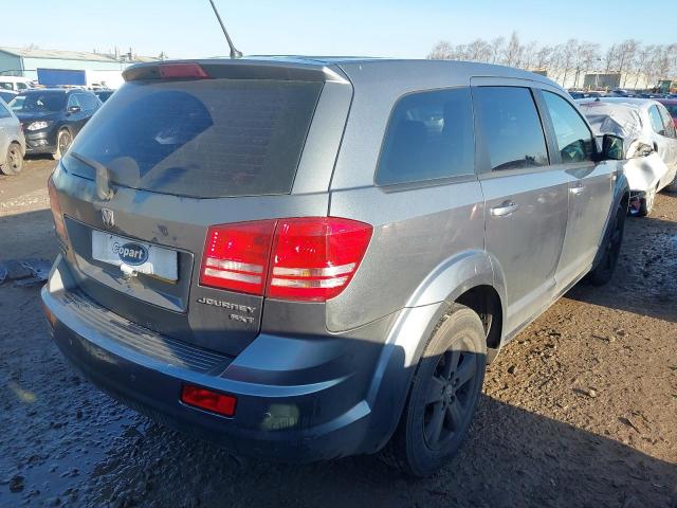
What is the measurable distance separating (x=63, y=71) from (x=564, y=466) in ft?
200

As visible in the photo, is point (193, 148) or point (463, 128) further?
point (463, 128)

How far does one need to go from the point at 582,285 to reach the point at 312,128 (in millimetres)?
4050

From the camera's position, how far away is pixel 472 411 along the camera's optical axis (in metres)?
2.75

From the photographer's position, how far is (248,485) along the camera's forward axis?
245cm

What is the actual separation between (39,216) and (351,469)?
647 cm

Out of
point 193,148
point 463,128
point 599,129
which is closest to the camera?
point 193,148

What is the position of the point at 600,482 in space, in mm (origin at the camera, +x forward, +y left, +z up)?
(2498, -1216, -1059)

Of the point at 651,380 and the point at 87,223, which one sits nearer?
the point at 87,223

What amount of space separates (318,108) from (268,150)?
0.24 meters

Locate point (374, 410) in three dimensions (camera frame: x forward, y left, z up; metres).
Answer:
(2.04, -0.14, -0.59)

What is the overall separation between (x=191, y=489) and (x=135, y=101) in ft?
5.89

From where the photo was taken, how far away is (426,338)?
7.17 feet

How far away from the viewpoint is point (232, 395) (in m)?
1.83

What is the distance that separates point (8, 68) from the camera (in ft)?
224

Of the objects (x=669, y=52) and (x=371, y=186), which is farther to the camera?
(x=669, y=52)

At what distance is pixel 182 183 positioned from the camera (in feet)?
6.68

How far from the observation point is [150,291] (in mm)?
2117

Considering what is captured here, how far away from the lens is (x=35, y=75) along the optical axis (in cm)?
6694

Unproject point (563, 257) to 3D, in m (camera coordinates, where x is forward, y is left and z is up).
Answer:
(3.58, -1.50, -0.02)

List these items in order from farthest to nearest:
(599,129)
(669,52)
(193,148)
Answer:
(669,52), (599,129), (193,148)

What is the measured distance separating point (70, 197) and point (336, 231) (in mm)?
1342

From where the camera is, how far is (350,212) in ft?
6.16
